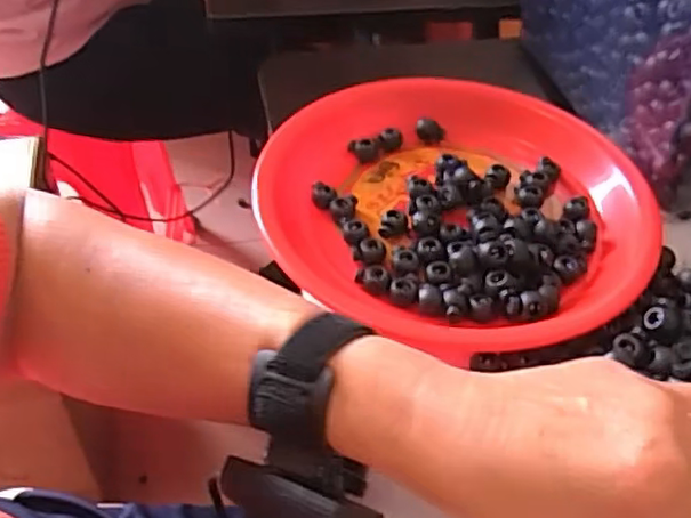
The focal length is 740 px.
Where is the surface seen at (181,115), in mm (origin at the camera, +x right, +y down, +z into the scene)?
(-229, -199, 1024)

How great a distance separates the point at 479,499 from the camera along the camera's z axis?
258mm

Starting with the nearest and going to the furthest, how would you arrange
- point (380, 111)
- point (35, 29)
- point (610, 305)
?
point (610, 305) < point (380, 111) < point (35, 29)

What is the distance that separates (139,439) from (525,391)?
650 millimetres

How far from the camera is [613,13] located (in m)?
0.456

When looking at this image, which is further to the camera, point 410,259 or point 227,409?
point 410,259

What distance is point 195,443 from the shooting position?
832mm

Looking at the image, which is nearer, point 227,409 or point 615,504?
point 615,504

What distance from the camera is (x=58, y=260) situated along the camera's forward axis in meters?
0.331

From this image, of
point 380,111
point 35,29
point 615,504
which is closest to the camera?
point 615,504

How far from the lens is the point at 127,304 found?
1.061 feet

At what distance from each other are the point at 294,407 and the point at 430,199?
0.200 m

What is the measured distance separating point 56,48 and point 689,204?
29.09 inches

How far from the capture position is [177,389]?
1.077 feet

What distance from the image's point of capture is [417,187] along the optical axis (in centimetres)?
45.4

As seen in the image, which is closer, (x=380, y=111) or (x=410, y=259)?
(x=410, y=259)

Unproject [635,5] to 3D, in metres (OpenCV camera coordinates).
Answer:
(0.169, -0.148, 0.432)

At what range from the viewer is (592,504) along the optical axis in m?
0.245

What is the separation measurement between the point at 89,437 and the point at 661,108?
689 mm

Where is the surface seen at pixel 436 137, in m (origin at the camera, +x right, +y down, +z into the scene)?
(0.062, -0.083, 0.504)

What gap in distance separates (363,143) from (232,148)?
1.941 feet

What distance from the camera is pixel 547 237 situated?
42.4 centimetres

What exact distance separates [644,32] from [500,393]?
0.264 meters
